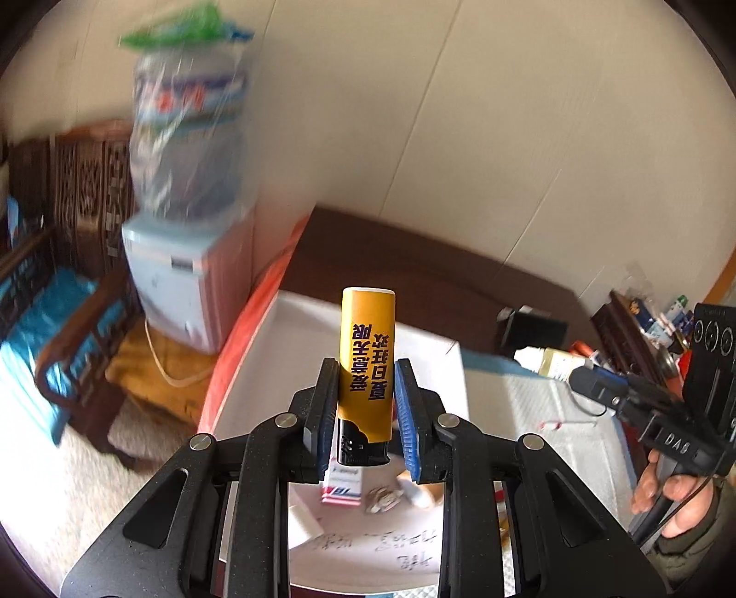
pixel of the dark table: (405, 258)
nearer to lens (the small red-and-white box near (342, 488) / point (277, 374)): small red-and-white box near (342, 488)
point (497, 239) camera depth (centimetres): 70.5
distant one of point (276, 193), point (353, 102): point (276, 193)
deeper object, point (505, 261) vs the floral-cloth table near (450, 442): Not visible.
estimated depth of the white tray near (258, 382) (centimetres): 29.0
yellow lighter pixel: (368, 364)
